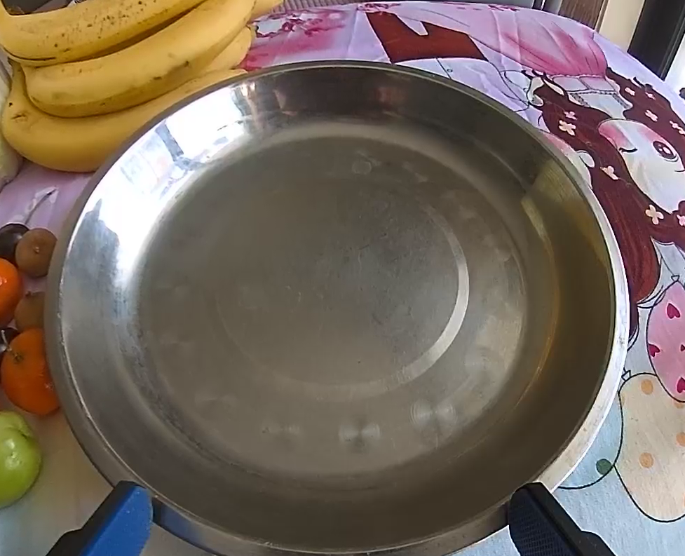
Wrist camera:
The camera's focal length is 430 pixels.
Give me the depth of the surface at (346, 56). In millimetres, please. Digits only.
296
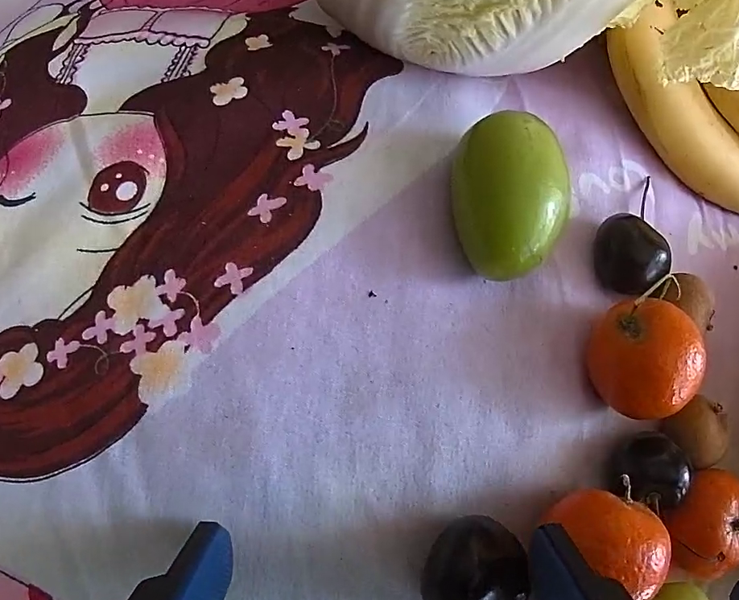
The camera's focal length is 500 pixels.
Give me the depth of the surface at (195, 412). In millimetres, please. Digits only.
123
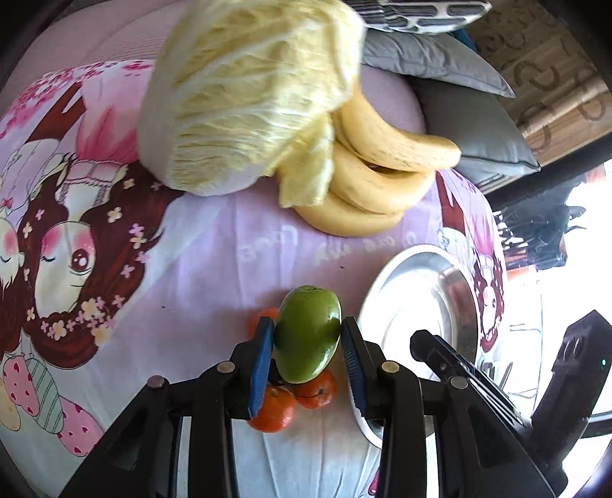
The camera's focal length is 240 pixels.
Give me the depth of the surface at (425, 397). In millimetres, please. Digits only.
64
